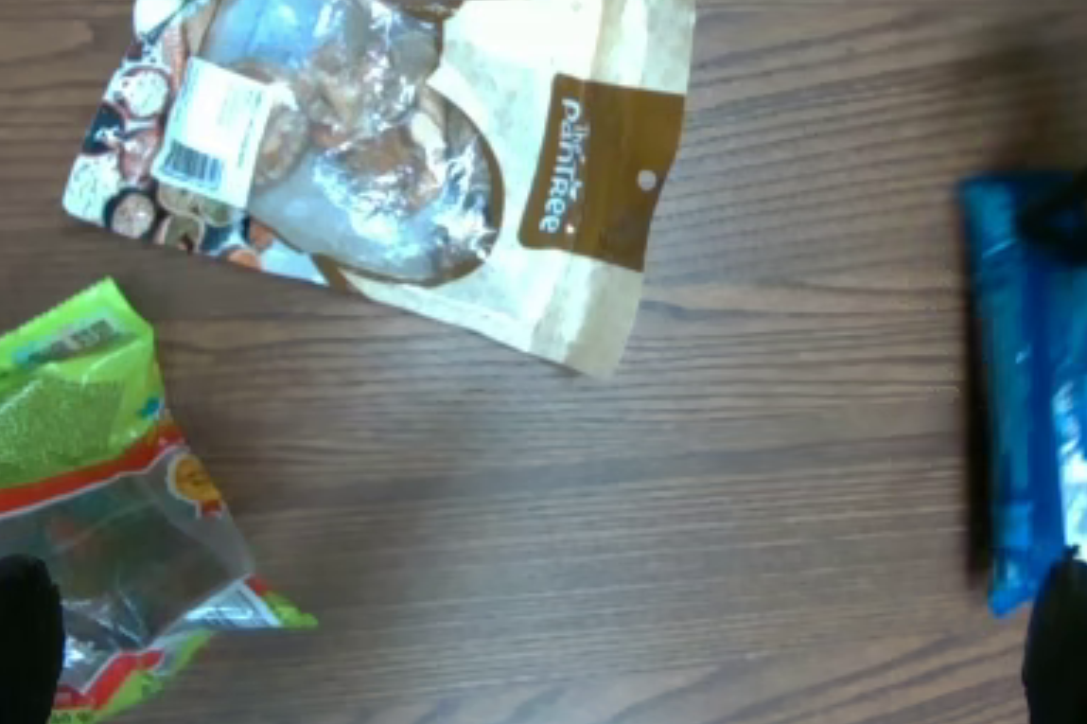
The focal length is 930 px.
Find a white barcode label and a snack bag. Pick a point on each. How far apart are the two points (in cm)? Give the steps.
White barcode label: pixel (208, 143), depth ≈ 34.2 cm
Snack bag: pixel (404, 154), depth ≈ 35.5 cm
Offset across the image ≈ 7.1 cm
Depth offset = 35.5 - 34.2 = 1.3 cm
Straight-line distance = √(offset across the image² + depth offset²) = √(7.1² + 1.3²) = 7.2 cm
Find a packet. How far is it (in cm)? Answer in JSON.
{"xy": [1043, 302], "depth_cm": 39.1}
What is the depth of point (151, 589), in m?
0.30
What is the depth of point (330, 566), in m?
0.37
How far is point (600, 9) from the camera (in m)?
0.37
